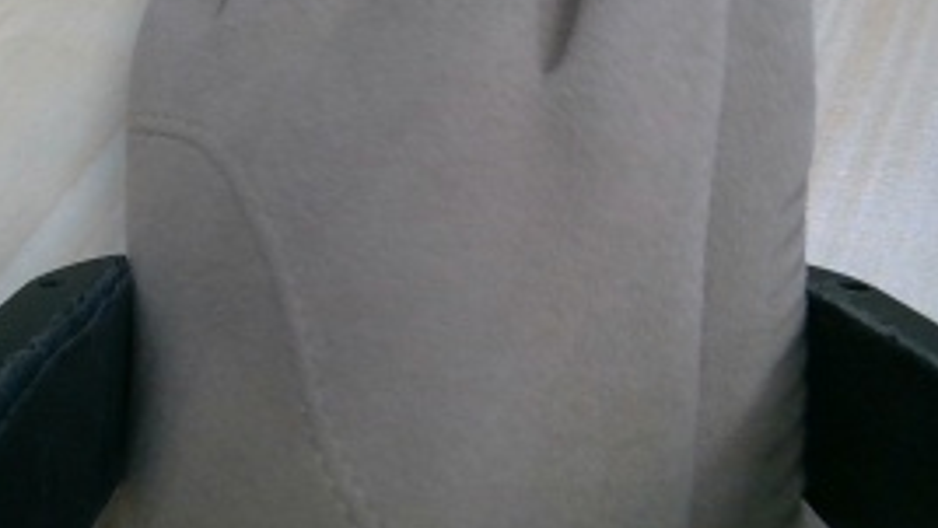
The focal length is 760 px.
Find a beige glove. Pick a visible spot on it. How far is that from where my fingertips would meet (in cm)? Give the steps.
Where the fingertips would meet: at (436, 302), depth ≈ 11.4 cm
Beige glove: at (467, 473), depth ≈ 7.7 cm
Ahead = object depth - fingertip depth = 7.7 - 11.4 = -3.7 cm
Right of the fingertips ≈ 0.0 cm
Down from the fingertips ≈ 1.5 cm
Straight-line distance = √(ahead² + right² + down²) = √((-3.7)² + 0.0² + 1.5²) = 4.0 cm
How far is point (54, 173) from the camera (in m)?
0.12
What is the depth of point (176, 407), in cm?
8.5
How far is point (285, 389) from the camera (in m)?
0.08
